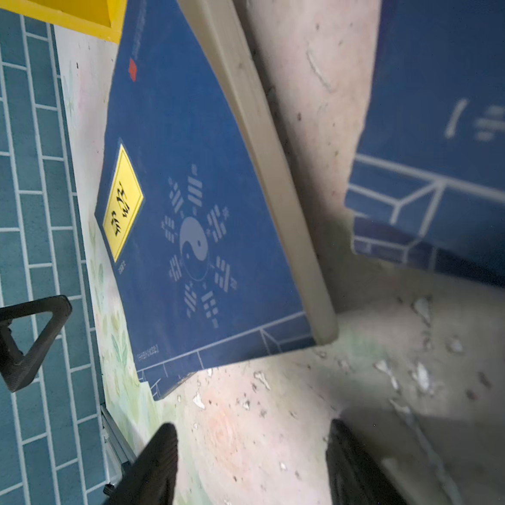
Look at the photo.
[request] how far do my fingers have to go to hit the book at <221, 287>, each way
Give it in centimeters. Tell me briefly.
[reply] Move the gripper 0.8 centimetres left, 3.5 centimetres up and 3.0 centimetres forward.
